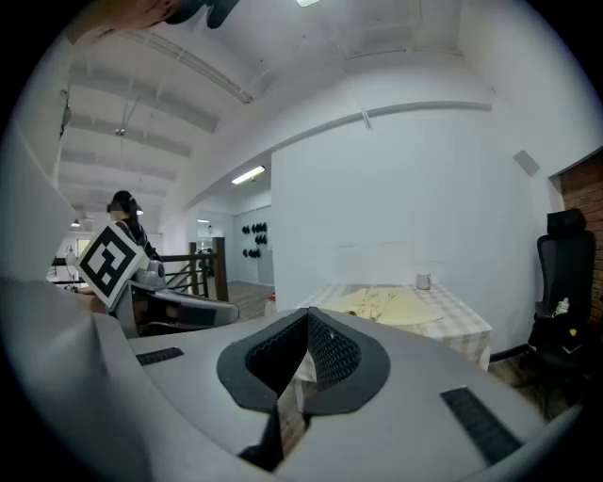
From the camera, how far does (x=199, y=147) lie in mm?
2727

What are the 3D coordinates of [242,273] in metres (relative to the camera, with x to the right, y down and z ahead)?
(-2.207, 1.188, 4.655)

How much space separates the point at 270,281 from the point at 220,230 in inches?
97.20

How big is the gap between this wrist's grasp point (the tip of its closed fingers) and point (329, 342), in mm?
37

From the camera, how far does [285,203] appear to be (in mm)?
1320

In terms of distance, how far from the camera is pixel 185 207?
295.0 centimetres

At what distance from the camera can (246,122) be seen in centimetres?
173.1

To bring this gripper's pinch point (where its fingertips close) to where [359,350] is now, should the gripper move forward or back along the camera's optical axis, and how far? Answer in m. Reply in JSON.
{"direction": "back", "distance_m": 0.049}

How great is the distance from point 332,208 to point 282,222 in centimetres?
50.1

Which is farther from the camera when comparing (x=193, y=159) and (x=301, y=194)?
(x=193, y=159)

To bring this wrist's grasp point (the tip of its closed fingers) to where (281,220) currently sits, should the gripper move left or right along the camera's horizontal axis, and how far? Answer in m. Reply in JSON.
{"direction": "left", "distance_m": 0.229}

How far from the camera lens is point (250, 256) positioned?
4.48m

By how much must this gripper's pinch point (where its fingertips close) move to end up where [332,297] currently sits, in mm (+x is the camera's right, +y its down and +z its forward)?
(155, 278, 658)

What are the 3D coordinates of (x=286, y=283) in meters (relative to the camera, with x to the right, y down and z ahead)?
(-0.177, 0.413, 1.284)

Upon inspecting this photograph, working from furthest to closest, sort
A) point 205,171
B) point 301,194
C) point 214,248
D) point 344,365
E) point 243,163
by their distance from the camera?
point 205,171, point 214,248, point 243,163, point 301,194, point 344,365

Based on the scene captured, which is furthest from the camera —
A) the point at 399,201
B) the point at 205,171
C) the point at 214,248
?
the point at 205,171

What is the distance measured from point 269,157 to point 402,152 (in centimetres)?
141.5

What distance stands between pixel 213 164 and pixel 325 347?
3.02m

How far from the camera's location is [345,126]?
3.426 ft

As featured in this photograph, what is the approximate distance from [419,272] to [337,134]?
50.31 inches

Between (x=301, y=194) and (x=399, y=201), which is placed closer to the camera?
(x=399, y=201)

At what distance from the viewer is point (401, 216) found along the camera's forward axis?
844 millimetres

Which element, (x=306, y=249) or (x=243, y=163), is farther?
(x=243, y=163)

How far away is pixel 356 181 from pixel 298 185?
0.53 meters

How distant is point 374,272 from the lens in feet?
3.02

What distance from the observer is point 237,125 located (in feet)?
6.06

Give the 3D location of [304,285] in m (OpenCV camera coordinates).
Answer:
(-0.009, 0.398, 1.189)
